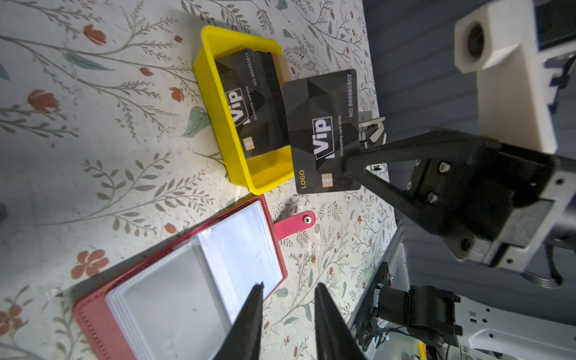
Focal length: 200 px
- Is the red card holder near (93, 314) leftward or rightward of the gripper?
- left
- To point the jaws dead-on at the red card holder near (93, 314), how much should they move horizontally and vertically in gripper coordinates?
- 0.116 metres left, 0.033 metres down
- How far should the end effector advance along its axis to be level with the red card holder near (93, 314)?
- 0.011 metres
